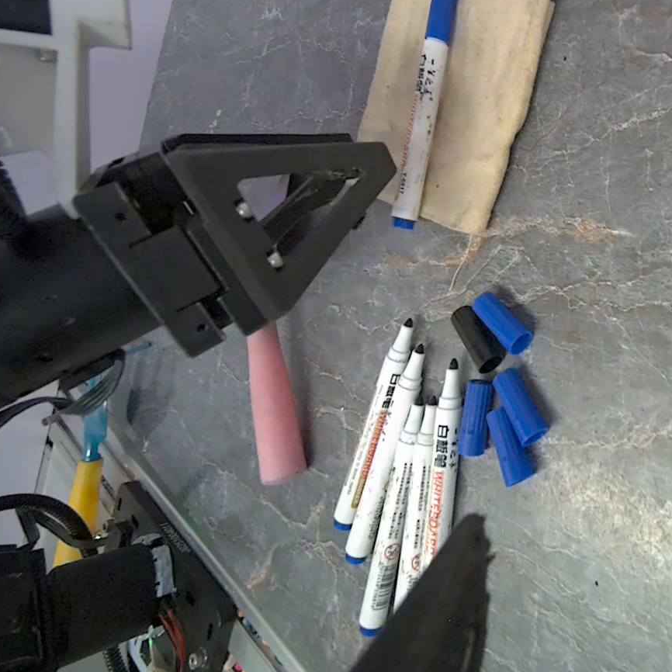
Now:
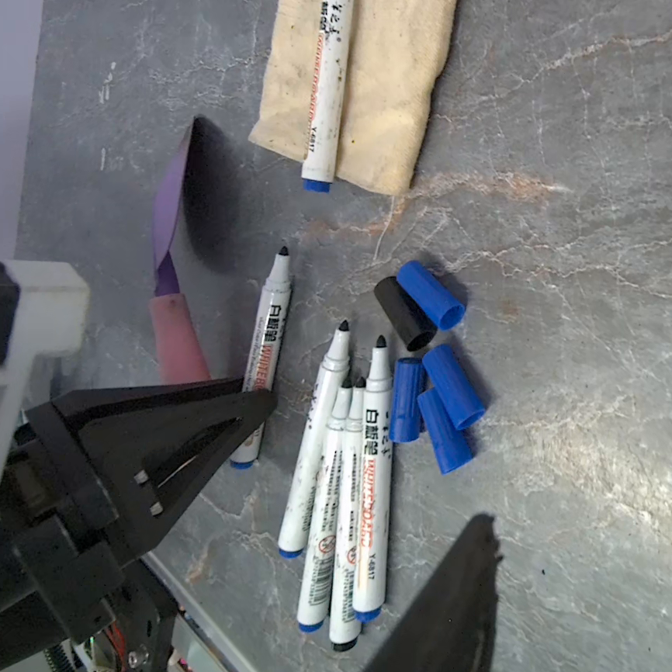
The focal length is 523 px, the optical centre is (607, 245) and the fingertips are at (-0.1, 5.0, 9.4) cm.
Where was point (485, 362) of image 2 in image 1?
[549, 385]
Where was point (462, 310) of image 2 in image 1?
[530, 338]
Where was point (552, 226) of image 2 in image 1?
[616, 265]
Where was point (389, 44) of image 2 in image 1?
[476, 105]
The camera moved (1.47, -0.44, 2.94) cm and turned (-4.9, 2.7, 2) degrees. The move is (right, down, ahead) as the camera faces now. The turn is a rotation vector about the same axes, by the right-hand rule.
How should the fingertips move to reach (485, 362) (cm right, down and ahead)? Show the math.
In image 1: (549, 385)
Lens distortion: small
With the camera's turn undone = (549, 385) rotated by (4.9, -2.7, -2) degrees = (529, 341)
Parallax in x = 529 - 485 = 44 px
Pixels from centre = 529 - 607 = -78 px
Depth = (focal length * move right - pixels from centre * move ahead) / parallax = (523 * 1.47 - (-78) * 2.94) / 44 = (768.81 - (-229.32)) / 44 = 998.13 / 44 = 22.7 cm
Right of the camera: about -5.3 cm
Down from the camera: about 4.8 cm
From the fingertips = (right, down, depth) - fingertips = (-5.3, 4.8, 22.7) - (-0.1, 5.0, 9.4) = (-5.2, -0.2, 13.3) cm
Between the fingers? no
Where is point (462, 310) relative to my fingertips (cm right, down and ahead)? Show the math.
In image 1: (530, 338)
Lens distortion: small
With the camera's turn undone = (530, 338) rotated by (4.9, -2.7, -2) degrees = (508, 296)
Parallax in x = 508 - 462 = 46 px
Pixels from centre = 508 - 607 = -99 px
Depth = (focal length * move right - pixels from centre * move ahead) / parallax = (523 * 1.47 - (-99) * 2.94) / 46 = (768.81 - (-291.06)) / 46 = 1059.87 / 46 = 23.0 cm
Right of the camera: about -6.4 cm
Down from the camera: about 2.7 cm
From the fingertips = (right, down, depth) - fingertips = (-6.4, 2.7, 23.0) - (-0.1, 5.0, 9.4) = (-6.3, -2.3, 13.6) cm
Between the fingers? no
